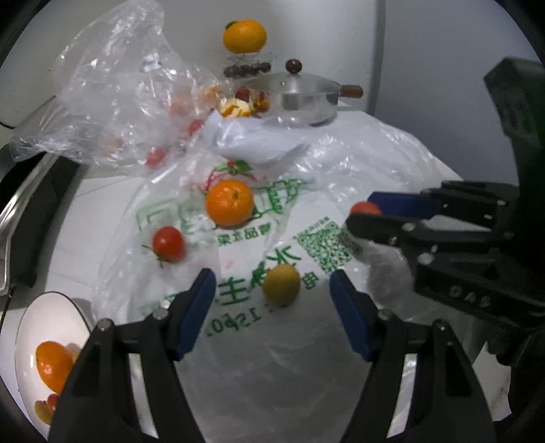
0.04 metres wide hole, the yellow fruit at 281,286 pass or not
Yes.
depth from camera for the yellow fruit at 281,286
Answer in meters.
0.125 metres.
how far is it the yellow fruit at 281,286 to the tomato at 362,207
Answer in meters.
0.080 metres.
